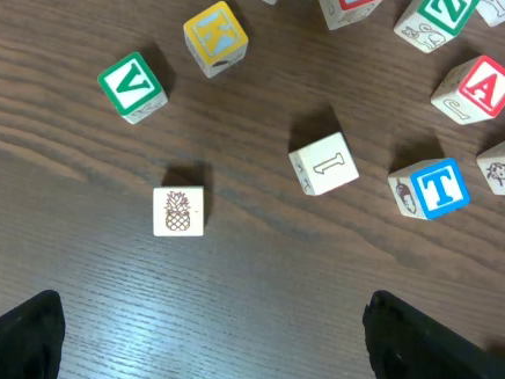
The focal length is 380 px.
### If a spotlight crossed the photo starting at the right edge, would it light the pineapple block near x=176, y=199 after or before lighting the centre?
after

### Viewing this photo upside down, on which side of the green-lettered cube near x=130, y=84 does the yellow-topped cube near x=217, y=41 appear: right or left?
left

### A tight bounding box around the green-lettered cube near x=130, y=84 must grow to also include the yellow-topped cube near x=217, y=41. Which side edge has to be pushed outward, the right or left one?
right

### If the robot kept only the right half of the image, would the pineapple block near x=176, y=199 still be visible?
no

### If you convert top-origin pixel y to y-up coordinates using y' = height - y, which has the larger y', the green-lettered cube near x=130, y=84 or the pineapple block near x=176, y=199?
the green-lettered cube

